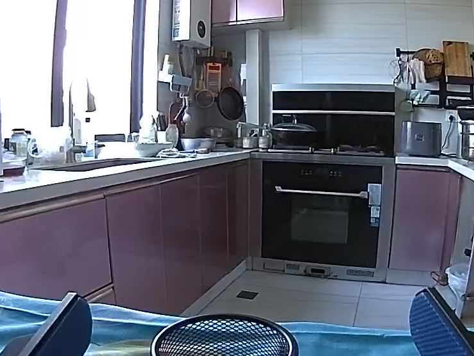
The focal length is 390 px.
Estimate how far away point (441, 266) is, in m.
2.195
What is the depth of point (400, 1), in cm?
255.8
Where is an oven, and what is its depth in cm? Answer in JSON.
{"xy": [326, 207], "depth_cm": 239.2}
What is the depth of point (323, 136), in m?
2.702
